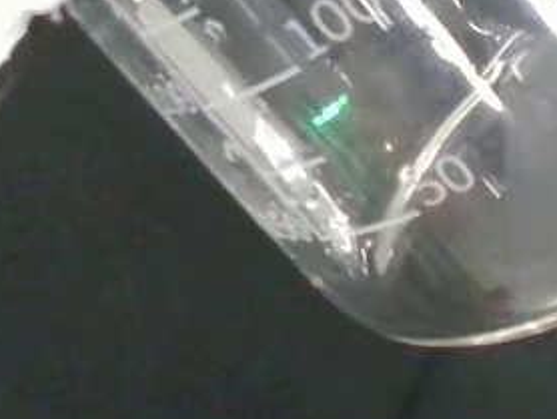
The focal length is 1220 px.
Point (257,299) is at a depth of 28.6 centimetres.
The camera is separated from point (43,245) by 25.8 centimetres.
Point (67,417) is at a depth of 25.9 centimetres.
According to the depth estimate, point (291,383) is 29.0 centimetres from the camera.
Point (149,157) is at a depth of 27.2 centimetres.
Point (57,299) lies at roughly 26.0 centimetres from the camera.
